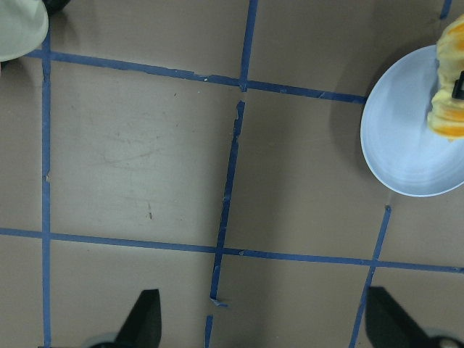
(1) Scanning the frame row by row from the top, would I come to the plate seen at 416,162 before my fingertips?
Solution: Yes.
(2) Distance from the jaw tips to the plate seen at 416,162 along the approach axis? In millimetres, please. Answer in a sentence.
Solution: The remaining forward travel before the fingers are even with the plate seen at 416,162 is 320 millimetres.
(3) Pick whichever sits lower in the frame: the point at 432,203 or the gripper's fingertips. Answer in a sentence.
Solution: The gripper's fingertips are lower in the frame.
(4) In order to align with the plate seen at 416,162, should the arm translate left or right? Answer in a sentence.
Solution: With respect to the fingers, the plate seen at 416,162 is located on the right.
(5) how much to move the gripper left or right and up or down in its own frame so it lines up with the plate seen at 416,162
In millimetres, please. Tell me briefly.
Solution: Go 246 millimetres to the right and 41 millimetres up.
